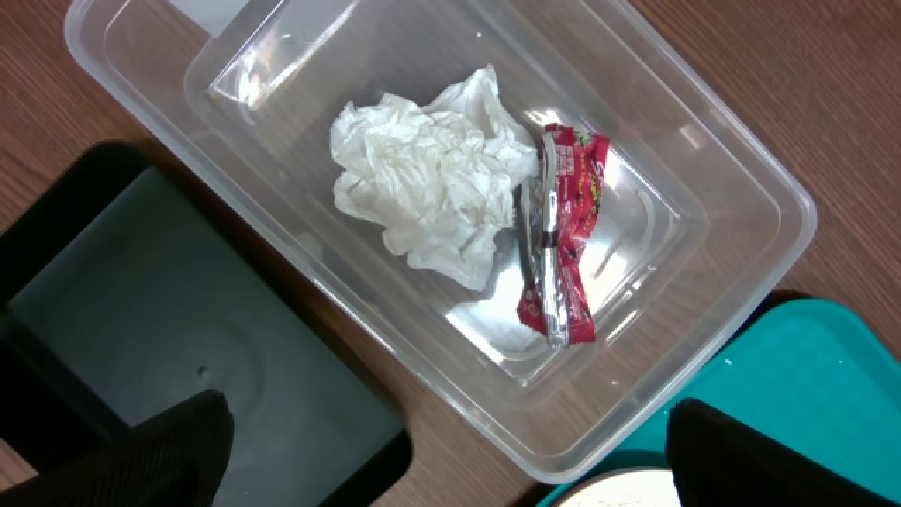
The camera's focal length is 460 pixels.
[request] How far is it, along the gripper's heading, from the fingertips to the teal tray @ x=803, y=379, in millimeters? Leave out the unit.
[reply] 182
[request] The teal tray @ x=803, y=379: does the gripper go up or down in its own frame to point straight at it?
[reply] down
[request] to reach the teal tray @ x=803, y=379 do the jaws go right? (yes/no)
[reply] yes
